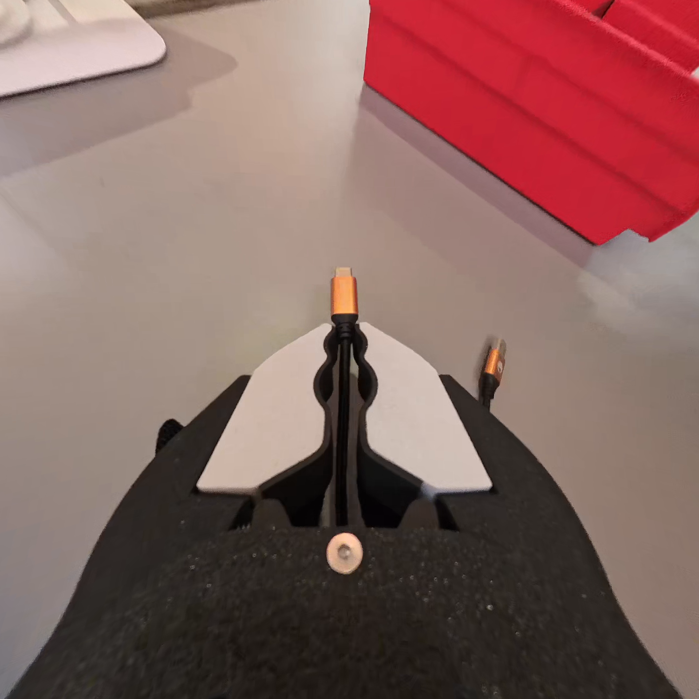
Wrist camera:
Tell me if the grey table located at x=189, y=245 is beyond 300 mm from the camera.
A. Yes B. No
B.
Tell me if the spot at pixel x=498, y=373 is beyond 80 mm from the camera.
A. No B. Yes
B.
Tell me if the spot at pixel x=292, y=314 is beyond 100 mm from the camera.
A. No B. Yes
B.
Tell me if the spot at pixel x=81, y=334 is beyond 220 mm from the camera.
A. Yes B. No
B.
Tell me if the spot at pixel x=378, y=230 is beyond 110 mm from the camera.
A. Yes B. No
A.
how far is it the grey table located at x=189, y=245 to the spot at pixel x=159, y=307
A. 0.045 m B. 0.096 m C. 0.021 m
A.
